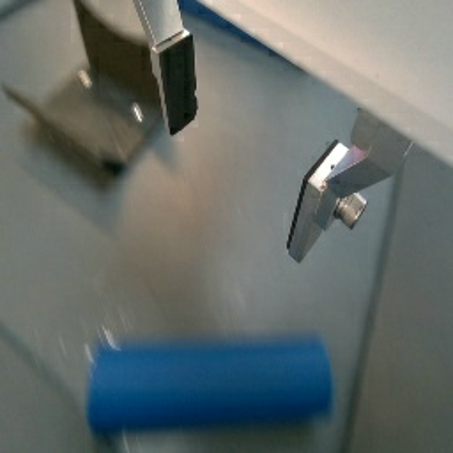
**If I'm looking through this camera, how far away is the long smooth dark blue cylinder at [188, 384] (m)? Digits only.**
0.167

**What's the physical length of the long smooth dark blue cylinder at [188, 384] (m)? Digits only.**
0.147

